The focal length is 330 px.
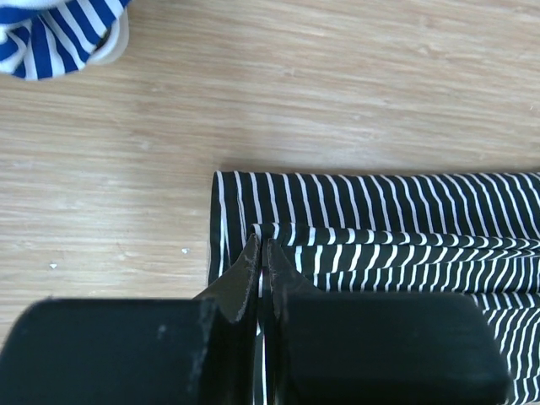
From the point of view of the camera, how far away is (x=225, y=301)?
0.080 m

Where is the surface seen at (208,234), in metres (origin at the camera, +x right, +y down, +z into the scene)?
(-0.041, 0.020, 0.218)

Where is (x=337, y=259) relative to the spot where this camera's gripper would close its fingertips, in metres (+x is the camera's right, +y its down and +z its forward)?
(0.045, 0.016, 0.059)

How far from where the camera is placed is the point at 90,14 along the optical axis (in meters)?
0.122

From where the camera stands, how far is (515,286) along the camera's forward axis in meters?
0.257

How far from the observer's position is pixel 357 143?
0.218 metres

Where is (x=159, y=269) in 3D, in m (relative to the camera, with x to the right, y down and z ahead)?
(-0.073, 0.043, 0.219)

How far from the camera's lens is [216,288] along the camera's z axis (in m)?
0.089

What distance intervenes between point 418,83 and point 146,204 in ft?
0.628

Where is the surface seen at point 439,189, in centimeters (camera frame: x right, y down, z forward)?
(11.7, -1.0, 22.9)

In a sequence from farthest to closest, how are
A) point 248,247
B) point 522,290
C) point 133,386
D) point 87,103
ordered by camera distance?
point 522,290
point 87,103
point 248,247
point 133,386

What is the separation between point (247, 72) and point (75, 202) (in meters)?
0.130

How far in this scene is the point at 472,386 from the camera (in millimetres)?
29

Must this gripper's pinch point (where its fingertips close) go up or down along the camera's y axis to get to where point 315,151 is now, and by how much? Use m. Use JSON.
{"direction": "up", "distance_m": 0.053}

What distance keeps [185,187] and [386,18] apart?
0.162 metres

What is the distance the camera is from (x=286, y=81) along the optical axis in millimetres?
202

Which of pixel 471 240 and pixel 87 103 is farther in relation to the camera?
pixel 471 240

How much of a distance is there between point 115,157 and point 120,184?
0.65 inches

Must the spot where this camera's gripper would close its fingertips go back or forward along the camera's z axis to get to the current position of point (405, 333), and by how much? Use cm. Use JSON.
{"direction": "back", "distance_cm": 11.7}

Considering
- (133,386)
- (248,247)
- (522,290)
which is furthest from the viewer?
(522,290)

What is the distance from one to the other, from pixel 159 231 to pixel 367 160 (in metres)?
0.145

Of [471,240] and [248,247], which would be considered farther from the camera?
[471,240]

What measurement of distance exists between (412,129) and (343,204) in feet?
0.229

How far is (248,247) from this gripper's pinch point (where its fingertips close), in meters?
0.019

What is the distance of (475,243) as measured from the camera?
0.229m

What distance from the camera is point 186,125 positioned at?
0.199m
